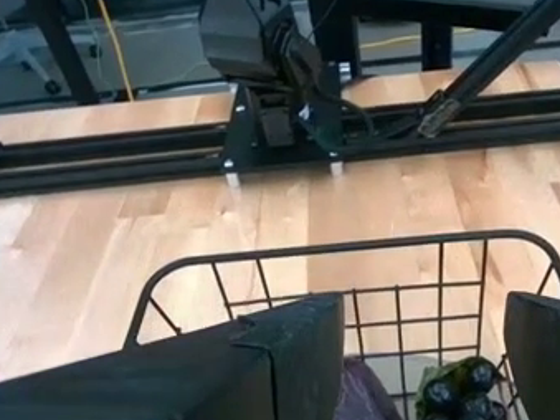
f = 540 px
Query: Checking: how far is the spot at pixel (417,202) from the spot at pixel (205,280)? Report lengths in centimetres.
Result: About 20.3 cm
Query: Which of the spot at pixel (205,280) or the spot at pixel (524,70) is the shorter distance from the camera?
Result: The spot at pixel (205,280)
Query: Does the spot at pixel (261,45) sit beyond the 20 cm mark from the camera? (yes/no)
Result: Yes
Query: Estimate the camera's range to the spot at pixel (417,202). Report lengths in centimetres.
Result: About 49.5 cm
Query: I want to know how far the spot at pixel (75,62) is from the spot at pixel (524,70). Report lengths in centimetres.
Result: About 179.4 cm
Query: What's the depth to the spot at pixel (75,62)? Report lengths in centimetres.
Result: About 207.1 cm
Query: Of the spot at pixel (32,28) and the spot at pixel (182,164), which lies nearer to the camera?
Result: The spot at pixel (182,164)
